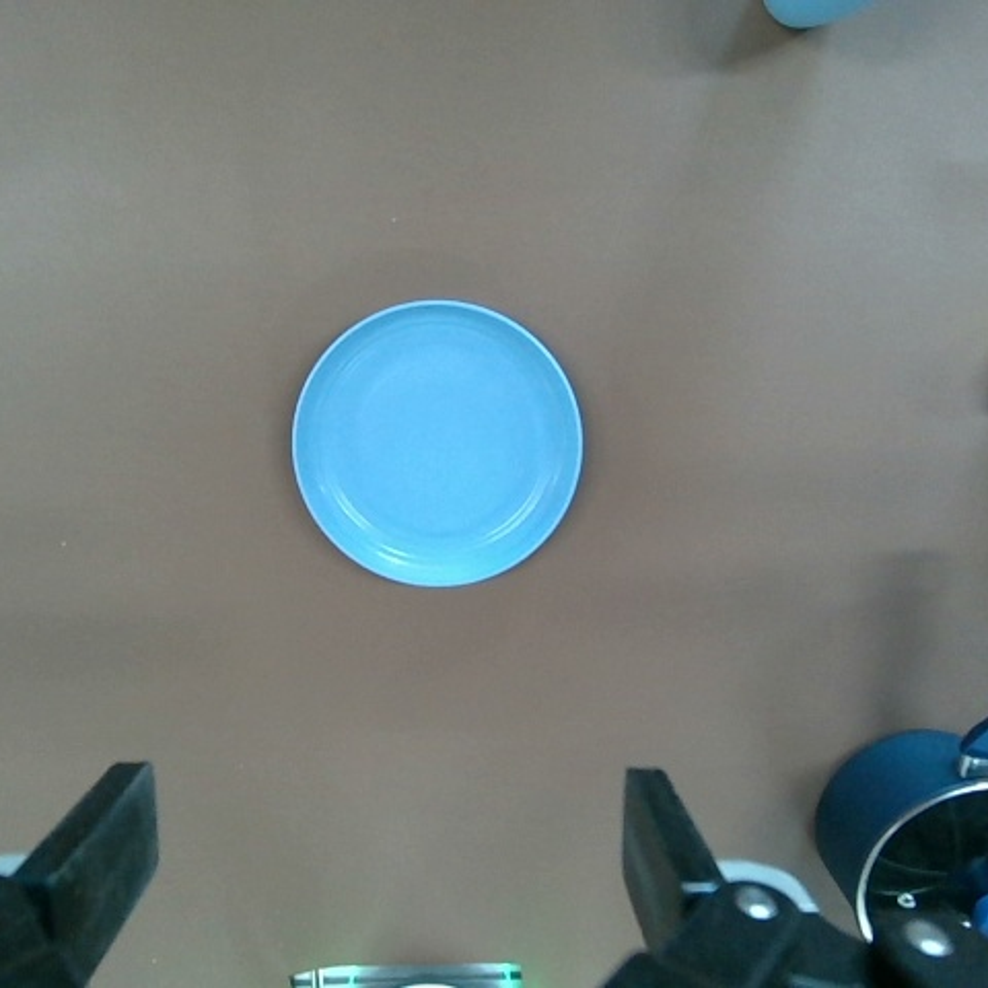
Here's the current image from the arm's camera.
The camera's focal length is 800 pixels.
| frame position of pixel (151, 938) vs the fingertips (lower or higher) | lower |
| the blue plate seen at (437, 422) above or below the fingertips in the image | above |
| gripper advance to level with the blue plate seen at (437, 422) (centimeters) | 40.9 |
